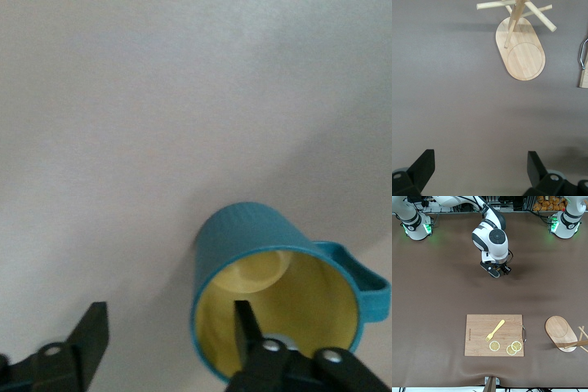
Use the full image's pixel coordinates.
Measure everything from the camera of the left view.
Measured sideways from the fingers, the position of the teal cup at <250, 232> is 1.6 inches right.
